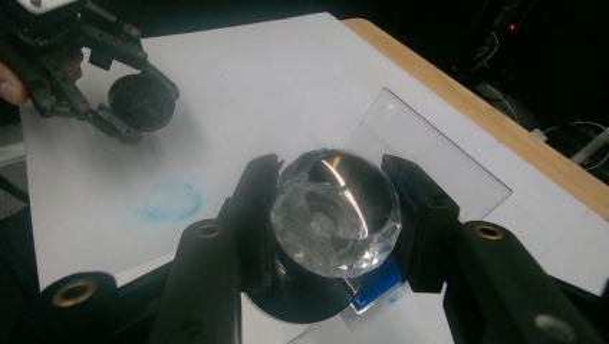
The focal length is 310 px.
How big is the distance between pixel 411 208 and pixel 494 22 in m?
2.019

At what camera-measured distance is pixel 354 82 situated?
1.481 feet

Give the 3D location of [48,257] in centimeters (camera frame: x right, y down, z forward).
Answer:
(-19.6, 6.5, 23.8)

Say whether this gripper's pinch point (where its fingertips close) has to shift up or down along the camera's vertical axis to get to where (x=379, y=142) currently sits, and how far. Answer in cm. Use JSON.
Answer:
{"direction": "up", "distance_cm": 3.7}

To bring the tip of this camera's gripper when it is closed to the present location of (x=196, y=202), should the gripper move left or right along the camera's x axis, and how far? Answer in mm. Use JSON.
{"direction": "left", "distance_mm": 108}

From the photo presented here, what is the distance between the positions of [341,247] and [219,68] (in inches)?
16.11

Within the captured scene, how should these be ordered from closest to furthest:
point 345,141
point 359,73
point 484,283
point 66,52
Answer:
point 484,283, point 66,52, point 345,141, point 359,73

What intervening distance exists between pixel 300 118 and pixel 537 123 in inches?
69.73

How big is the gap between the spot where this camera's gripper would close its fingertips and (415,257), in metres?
0.040

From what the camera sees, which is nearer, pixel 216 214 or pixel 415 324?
pixel 415 324

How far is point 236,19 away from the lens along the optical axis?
0.600 metres

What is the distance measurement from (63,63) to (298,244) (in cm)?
28.9

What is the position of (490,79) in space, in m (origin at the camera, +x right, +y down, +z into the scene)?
(1.102, -0.551, 1.820)

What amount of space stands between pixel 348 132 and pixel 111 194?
25.8 centimetres

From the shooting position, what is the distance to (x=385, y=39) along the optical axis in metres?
0.593

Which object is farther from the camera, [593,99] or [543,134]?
[543,134]

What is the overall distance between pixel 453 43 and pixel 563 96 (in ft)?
2.001

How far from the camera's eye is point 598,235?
0.324m

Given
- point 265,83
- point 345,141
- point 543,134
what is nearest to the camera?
point 345,141

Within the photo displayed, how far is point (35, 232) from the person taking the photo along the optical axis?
24.8 cm

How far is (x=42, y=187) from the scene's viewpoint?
0.276 metres

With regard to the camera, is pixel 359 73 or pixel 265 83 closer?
pixel 265 83

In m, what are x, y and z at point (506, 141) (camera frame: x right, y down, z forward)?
(0.286, -0.045, 0.436)

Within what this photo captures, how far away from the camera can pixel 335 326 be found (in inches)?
9.16

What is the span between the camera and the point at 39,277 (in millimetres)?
228

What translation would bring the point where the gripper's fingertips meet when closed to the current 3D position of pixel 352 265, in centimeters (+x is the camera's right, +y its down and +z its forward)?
(0.3, 1.5, -3.4)

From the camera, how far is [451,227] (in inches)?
3.05
